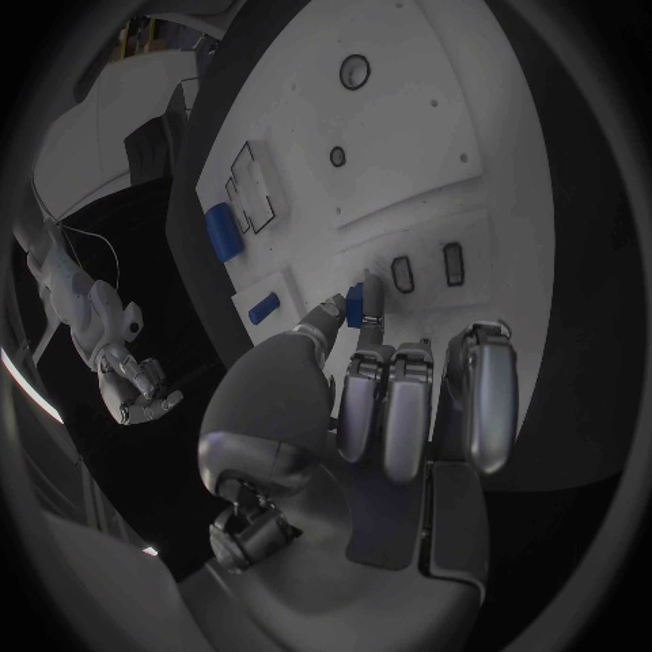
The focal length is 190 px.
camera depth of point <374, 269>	0.14m
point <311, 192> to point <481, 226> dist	0.13m
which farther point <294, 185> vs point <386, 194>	point <294, 185>
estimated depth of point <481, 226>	0.08m
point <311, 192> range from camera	0.14m
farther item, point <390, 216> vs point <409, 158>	point <390, 216>
